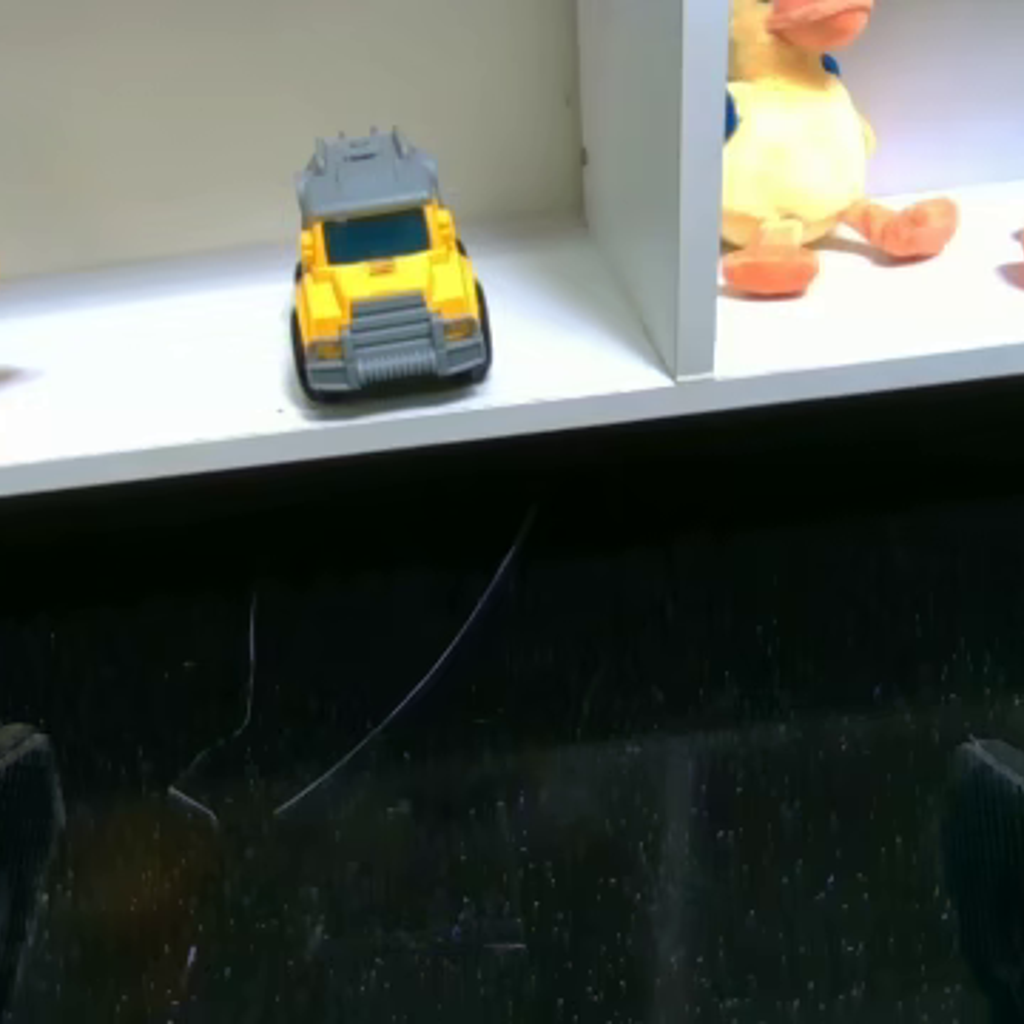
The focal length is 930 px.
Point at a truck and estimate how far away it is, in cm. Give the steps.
Pixel: (388, 325)
Edges: (298, 273), (464, 252)
Size in the image = √((464 - 298)² + (273 - 252)²) = 167 px
Physical size ≈ 5.3 cm
Depth = focal length × physical size / size in the image = 930 × 5.3 / 167 = 29.5 cm
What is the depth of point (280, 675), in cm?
34.7
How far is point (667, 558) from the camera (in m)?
0.381
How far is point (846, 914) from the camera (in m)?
0.244
